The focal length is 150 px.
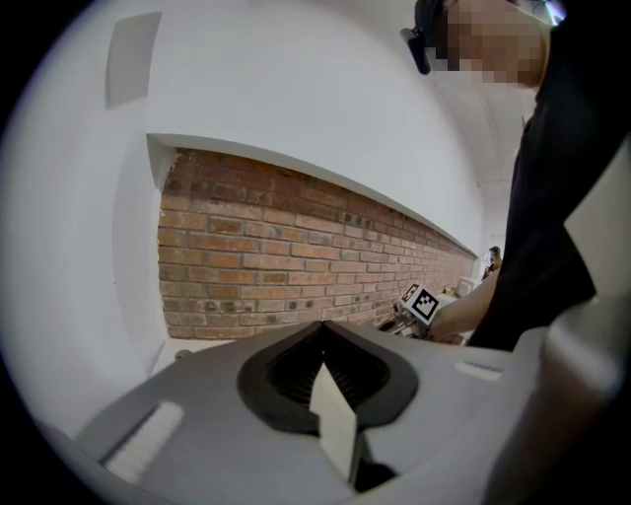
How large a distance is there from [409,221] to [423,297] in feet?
2.771

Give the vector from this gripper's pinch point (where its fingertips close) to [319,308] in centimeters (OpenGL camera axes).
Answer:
(0.4, -22.0, -57.1)

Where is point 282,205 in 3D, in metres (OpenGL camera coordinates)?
(-0.132, 0.172, -0.538)

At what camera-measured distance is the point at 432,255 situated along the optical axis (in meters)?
1.220

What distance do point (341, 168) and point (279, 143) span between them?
8.48 inches

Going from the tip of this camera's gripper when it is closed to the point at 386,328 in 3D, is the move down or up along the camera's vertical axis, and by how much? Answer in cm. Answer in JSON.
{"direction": "down", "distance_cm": 14.0}

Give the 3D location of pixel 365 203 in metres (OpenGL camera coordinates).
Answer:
(0.245, 0.244, -0.721)

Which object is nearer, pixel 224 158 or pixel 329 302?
pixel 224 158

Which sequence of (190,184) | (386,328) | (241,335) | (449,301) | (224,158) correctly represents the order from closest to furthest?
(386,328)
(190,184)
(224,158)
(241,335)
(449,301)

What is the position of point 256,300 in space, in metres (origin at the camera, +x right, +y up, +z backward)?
(-0.236, -0.192, -0.537)

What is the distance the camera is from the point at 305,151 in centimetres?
39.3

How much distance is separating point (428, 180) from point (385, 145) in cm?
45.1

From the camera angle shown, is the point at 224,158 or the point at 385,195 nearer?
the point at 224,158

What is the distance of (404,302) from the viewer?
307mm

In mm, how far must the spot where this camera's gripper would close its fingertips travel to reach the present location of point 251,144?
437

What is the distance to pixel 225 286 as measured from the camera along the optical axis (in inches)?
18.77

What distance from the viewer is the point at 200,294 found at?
0.437 meters

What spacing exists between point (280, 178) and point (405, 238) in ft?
2.902

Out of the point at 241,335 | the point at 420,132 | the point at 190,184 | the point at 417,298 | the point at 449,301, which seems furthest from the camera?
the point at 449,301

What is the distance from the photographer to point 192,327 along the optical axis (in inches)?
16.80

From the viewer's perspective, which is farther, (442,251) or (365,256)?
(442,251)

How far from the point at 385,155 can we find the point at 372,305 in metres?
0.820

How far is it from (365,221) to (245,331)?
0.757 metres

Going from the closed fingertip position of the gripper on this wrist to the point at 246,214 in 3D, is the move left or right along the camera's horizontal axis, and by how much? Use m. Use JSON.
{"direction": "left", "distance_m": 0.255}

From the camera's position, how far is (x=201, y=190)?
40.0 centimetres

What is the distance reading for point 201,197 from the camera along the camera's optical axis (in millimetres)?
404

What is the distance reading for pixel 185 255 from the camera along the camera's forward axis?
1.320 feet
